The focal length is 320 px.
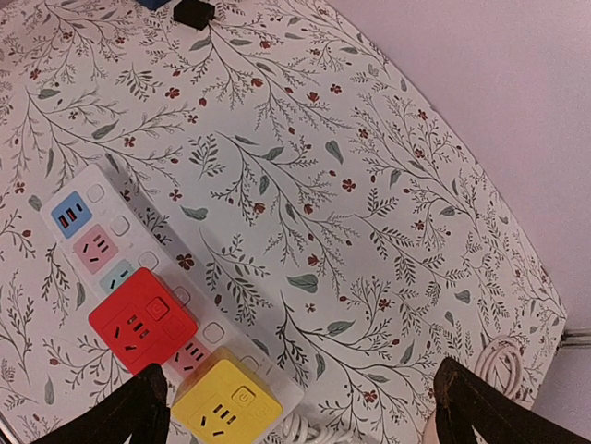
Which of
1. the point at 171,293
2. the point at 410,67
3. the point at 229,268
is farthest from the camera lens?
the point at 410,67

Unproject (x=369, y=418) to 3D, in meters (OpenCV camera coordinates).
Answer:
(0.081, 0.220, 0.296)

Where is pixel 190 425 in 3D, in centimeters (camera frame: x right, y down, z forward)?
(-7.2, 14.0, 17.5)

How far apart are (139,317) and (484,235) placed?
0.449 meters

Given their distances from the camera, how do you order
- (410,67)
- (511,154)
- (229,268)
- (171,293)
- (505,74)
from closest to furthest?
(171,293) < (229,268) < (505,74) < (511,154) < (410,67)

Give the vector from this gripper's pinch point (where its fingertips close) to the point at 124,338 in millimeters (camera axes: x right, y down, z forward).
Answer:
(-117, 26, 86)

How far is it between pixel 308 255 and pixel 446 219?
0.207m

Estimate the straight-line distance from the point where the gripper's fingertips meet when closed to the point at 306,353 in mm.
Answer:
221

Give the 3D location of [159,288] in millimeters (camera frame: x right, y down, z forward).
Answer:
(-93, 46, 196)

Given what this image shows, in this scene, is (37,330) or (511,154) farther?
(511,154)

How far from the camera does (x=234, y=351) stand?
0.829ft

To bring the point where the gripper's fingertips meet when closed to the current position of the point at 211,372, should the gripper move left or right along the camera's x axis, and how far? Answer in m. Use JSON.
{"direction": "left", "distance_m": 0.058}

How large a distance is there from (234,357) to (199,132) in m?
0.235

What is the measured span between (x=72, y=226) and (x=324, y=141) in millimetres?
291

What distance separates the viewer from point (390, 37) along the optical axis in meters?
0.426

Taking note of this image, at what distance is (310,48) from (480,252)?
385 millimetres

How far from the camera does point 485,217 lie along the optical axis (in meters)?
0.424

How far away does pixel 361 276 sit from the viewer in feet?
1.111

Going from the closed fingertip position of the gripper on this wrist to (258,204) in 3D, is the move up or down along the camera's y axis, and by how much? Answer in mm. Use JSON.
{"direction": "up", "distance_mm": 69}

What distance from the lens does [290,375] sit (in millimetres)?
288

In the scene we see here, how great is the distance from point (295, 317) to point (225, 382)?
0.126 metres

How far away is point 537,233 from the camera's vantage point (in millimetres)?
428

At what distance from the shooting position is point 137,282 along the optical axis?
0.193 metres

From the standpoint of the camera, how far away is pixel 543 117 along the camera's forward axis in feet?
1.050

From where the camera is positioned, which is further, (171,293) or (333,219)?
(333,219)

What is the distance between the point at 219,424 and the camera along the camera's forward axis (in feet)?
0.592
